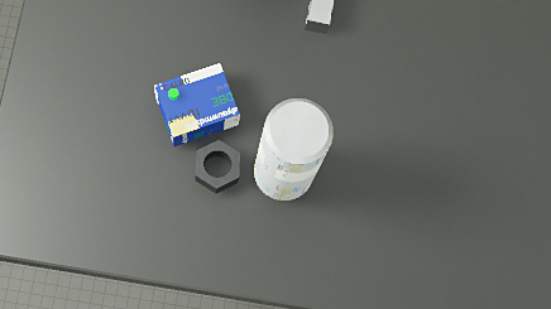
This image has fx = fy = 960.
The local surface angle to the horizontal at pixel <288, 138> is 0°.
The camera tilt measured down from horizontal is 74°.
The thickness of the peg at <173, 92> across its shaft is 0.9 centimeters.
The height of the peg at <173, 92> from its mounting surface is 0.7 centimeters.
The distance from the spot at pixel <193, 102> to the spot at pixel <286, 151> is 14.4 centimeters.
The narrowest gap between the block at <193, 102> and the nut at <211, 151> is 1.3 centimeters.
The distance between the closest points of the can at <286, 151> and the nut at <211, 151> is 1.4 centimeters.
